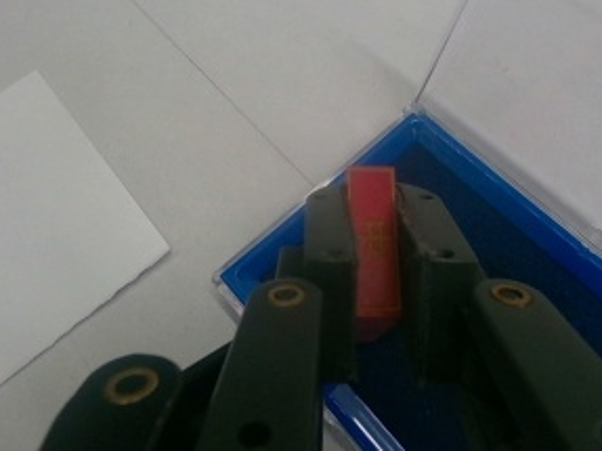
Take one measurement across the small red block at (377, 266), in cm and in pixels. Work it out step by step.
Actual size ≈ 3.9 cm
Endpoints: (370, 167), (383, 332)
Size in the image = sqrt((383 - 370)^2 + (332 - 167)^2) = 166 px
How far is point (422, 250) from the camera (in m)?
0.078
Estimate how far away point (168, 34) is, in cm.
19.4
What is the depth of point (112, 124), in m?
0.176
